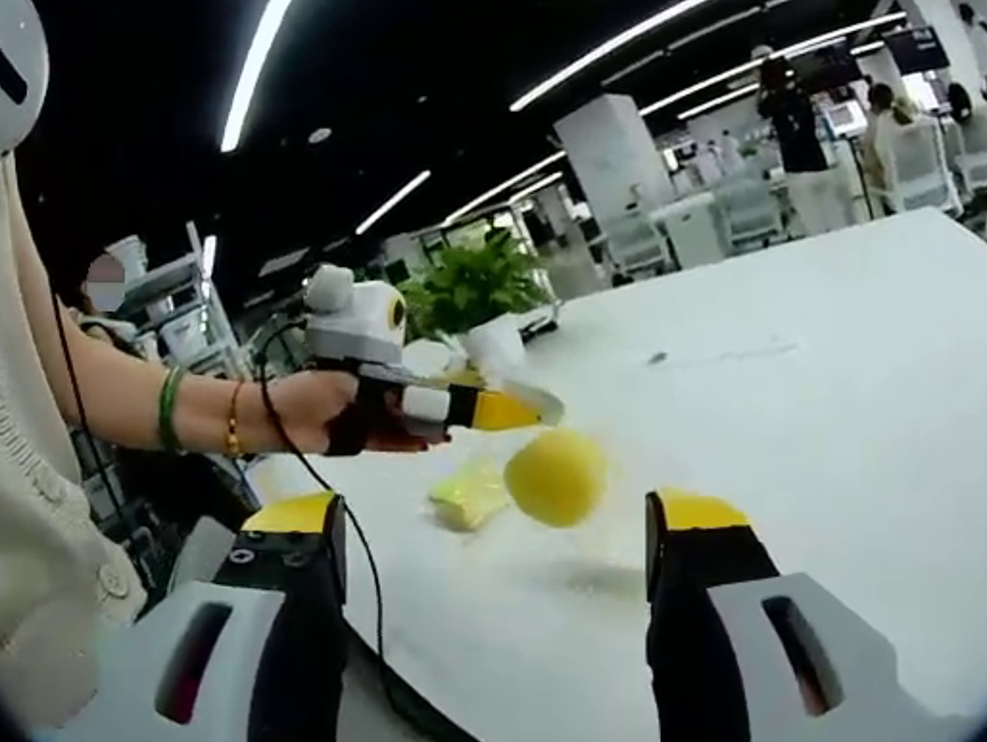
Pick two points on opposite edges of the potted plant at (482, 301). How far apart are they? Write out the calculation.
Physical span ≈ 26.9 cm
Opposite edges: (456, 336), (523, 250)
Apparent span = √((523 - 456)² + (336 - 250)²) = 109 px
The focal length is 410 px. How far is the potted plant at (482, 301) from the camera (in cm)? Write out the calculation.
Distance from the camera = focal length × physical span / apparent span = 410 × 26.9 / 109 = 101.2 cm
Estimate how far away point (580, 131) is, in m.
5.29
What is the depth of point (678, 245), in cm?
306.2
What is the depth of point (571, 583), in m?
0.29
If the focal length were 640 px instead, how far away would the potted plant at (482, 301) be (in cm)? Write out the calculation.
Distance from the camera = focal length × physical span / apparent span = 640 × 26.9 / 109 = 157.9 cm
